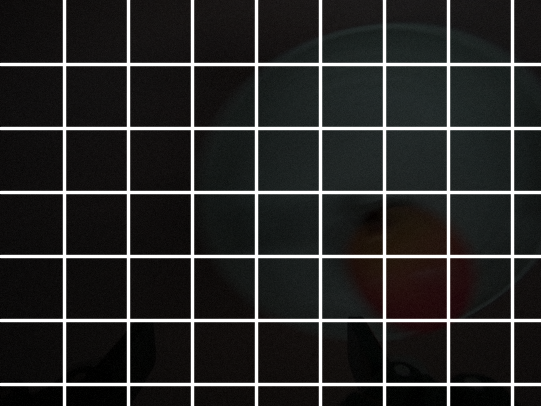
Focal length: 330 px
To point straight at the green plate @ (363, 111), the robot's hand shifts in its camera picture up.
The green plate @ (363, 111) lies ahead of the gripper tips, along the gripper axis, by 2 in.
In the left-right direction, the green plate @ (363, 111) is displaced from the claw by 3 in to the right.
